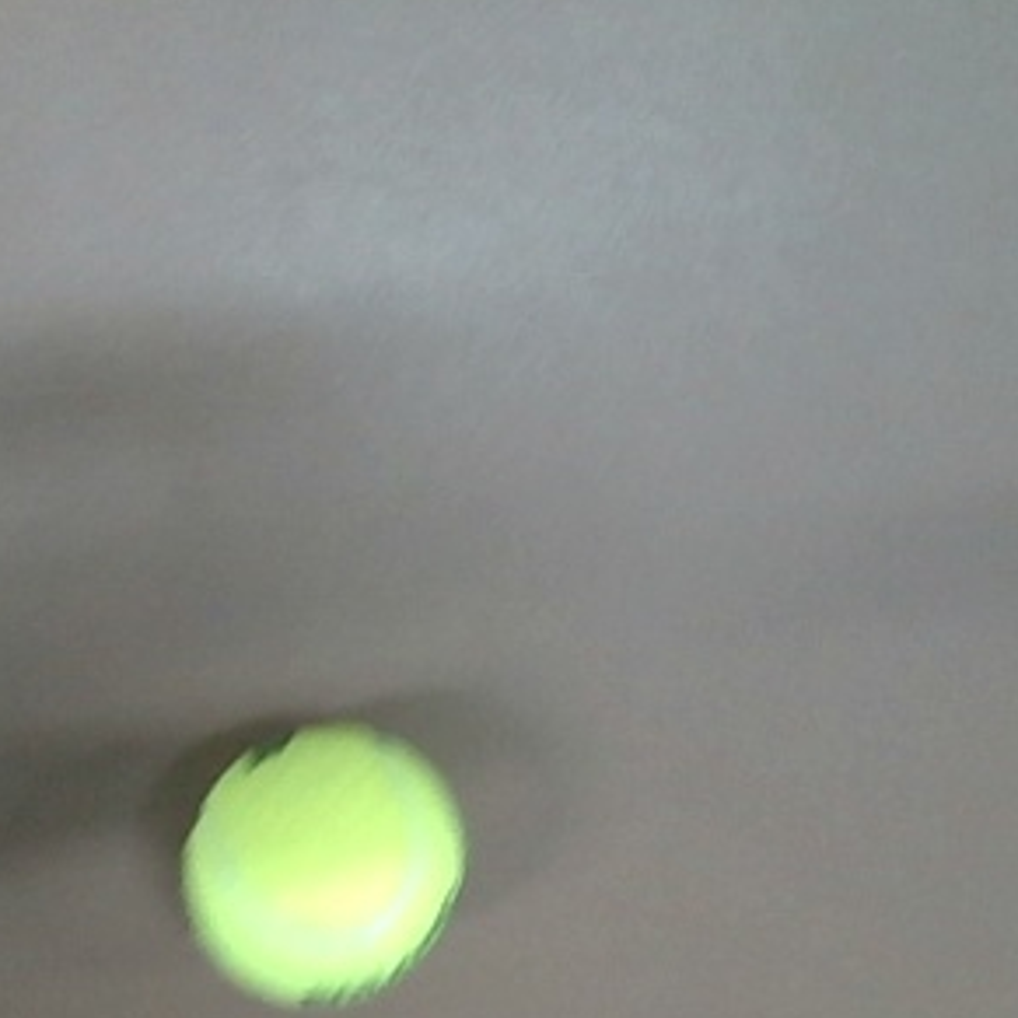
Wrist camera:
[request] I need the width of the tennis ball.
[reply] 6.6 centimeters.
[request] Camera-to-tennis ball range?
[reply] 32.0 centimeters.
